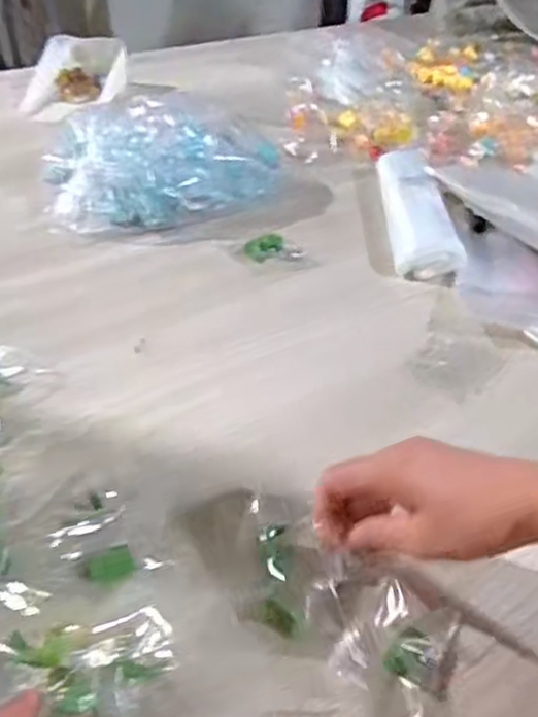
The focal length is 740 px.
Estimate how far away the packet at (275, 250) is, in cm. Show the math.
Edges: (235, 253), (315, 262)
Physical span ≈ 7.8 cm
Span in pixels = √((315 - 235)² + (262 - 253)²) = 81 px
Distance = focal length × physical span / span in pixels = 740 × 7.8 / 81 = 71.3 cm
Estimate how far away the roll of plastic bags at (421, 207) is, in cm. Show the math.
Edges: (407, 149), (434, 280)
Physical span ≈ 14.2 cm
Span in pixels = √((434 - 407)² + (280 - 149)²) = 134 px
Distance = focal length × physical span / span in pixels = 740 × 14.2 / 134 = 78.4 cm
